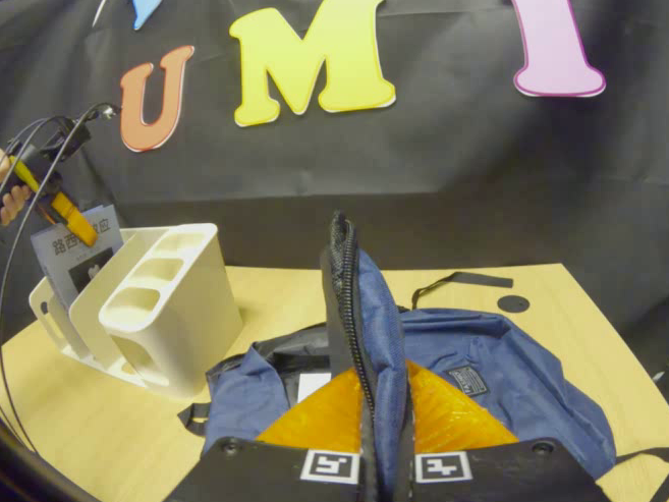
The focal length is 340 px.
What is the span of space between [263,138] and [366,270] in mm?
594

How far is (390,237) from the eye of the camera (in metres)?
0.642

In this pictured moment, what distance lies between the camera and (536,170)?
19.16 inches

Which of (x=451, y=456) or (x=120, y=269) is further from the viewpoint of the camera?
(x=120, y=269)

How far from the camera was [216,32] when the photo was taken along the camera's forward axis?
602 millimetres

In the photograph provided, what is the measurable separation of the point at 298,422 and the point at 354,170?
56.2 centimetres

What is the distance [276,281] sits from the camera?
70.1 centimetres

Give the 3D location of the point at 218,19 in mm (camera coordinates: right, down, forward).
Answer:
(-312, -625, 588)

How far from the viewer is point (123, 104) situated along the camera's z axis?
761 mm

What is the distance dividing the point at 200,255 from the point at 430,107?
0.453 meters

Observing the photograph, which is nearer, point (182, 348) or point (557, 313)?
point (182, 348)

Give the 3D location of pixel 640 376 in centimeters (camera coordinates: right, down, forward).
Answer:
(38.8, 19.3, 26.3)

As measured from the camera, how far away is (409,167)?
0.565 meters

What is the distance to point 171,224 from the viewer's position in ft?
2.718

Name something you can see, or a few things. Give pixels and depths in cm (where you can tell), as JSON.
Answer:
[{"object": "wooden table", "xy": [267, 287], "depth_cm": 68.1}, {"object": "bag strap", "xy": [487, 281], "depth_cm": 57.9}, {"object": "bookshelf", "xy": [170, 308], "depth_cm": 34.7}, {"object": "blue schoolbag", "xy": [496, 364], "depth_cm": 31.5}, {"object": "book", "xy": [78, 255]}]

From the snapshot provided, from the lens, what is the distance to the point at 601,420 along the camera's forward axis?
0.618 ft

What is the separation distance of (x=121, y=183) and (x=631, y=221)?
4.235ft

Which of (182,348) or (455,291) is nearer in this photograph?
(182,348)
